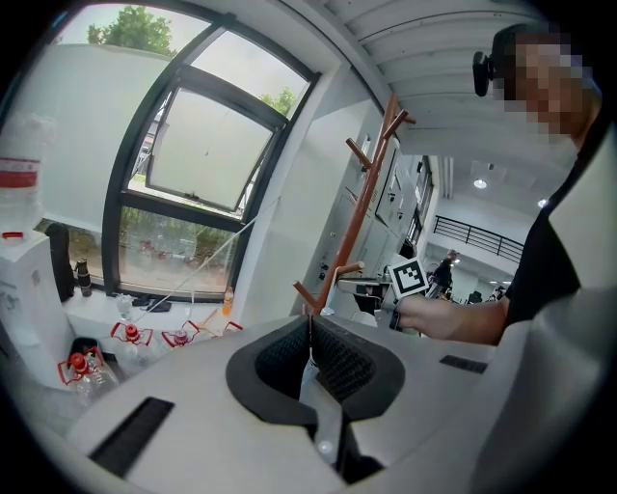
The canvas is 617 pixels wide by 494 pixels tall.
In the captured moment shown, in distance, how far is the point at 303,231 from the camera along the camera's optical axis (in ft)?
2.002

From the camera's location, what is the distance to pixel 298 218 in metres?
0.654

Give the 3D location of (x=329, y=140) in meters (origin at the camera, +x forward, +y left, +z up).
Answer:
(0.605, -0.094, 0.508)

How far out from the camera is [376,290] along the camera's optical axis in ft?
0.947

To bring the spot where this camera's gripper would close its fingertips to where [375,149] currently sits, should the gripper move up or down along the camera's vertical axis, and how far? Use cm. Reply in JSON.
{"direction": "up", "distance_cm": 32.3}

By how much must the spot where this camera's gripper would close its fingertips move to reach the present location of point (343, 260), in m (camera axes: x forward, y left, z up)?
(0.258, -0.080, 0.015)

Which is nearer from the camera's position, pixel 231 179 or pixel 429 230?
pixel 231 179

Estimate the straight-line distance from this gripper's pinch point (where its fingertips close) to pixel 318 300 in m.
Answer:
0.293

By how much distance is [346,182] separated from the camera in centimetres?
52.2

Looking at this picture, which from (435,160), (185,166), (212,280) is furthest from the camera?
(435,160)

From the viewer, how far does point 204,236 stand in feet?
3.120

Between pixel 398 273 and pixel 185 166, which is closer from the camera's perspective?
pixel 398 273

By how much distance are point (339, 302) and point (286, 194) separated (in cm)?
69.5

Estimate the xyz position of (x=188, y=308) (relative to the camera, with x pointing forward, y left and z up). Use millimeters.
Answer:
(866, 920, -474)

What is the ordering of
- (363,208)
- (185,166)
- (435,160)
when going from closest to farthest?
(363,208), (185,166), (435,160)

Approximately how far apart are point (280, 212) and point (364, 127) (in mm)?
589

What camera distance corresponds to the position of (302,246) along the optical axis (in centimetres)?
59.7

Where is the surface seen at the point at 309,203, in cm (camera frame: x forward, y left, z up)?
(61.4, -0.1, 18.6)

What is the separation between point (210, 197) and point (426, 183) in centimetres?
646.6

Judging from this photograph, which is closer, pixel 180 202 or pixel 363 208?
pixel 363 208

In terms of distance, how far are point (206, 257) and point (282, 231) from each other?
2.458 feet

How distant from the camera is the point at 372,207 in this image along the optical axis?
0.692 metres

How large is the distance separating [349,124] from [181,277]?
4.836ft

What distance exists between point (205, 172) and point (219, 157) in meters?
0.143

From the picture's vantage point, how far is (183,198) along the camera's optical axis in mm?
830

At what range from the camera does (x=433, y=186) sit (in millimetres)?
4967

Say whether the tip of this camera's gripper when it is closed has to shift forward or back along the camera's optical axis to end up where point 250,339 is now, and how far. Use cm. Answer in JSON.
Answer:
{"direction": "back", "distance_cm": 4.2}
